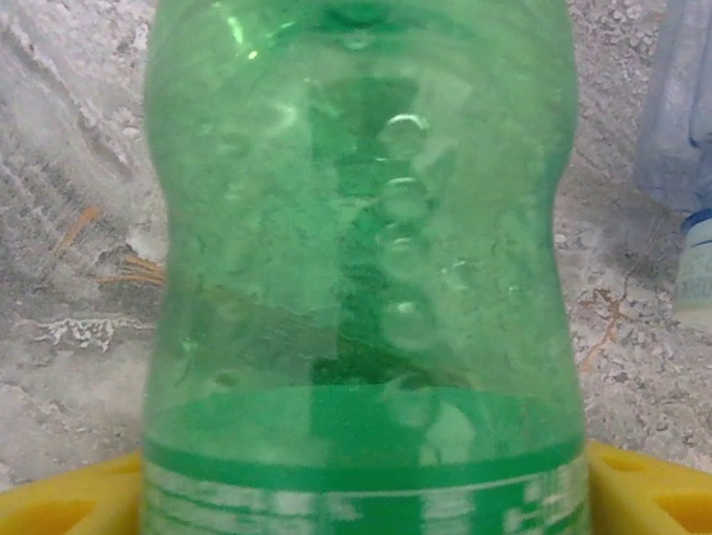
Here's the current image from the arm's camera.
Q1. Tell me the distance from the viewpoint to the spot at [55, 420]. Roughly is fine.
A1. Approximately 0.10 meters

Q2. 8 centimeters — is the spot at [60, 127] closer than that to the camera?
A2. No

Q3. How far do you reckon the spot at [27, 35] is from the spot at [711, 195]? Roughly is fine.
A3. Approximately 0.14 meters

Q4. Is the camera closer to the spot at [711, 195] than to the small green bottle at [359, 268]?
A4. No

